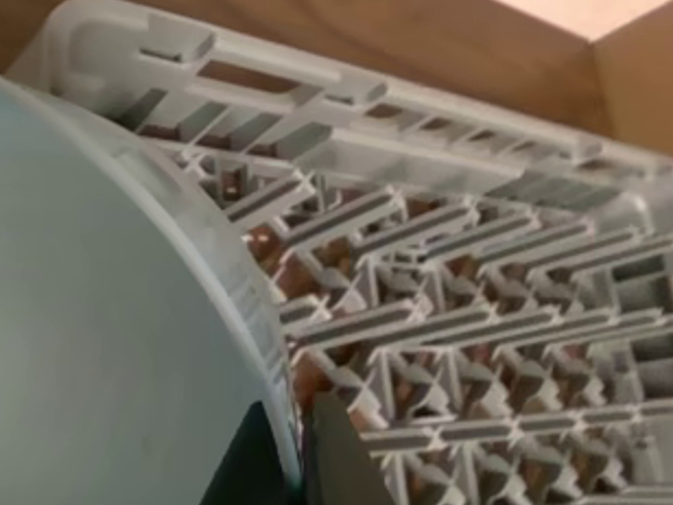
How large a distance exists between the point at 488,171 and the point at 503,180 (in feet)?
0.094

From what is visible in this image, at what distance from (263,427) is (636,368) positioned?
540 mm

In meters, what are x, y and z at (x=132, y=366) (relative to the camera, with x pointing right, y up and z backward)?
(-0.037, -0.021, -0.128)

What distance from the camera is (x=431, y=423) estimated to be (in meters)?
0.406

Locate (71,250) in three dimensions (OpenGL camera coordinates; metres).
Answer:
(-0.047, 0.000, -0.123)

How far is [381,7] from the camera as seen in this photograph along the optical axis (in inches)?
20.59

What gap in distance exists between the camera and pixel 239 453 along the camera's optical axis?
0.253ft

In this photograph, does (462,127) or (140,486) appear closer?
(140,486)

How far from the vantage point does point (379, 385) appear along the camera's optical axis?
15.45 inches

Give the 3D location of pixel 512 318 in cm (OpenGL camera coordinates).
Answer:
(11.3, -4.2, -47.7)

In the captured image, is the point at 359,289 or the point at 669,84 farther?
the point at 669,84

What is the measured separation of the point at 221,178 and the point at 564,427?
10.86 inches

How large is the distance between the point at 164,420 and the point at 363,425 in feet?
0.846

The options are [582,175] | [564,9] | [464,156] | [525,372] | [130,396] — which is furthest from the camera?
[564,9]

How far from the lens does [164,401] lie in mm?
128

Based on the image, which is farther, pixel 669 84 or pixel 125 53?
pixel 669 84

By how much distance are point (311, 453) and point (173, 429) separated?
0.193ft

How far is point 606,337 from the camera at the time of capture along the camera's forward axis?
540 millimetres

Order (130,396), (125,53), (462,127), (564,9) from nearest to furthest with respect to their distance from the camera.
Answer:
(130,396), (125,53), (462,127), (564,9)

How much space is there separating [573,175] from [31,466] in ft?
1.441

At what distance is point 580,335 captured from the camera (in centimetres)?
51.9

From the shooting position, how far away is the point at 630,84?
70.2 cm

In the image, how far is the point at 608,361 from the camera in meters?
0.544
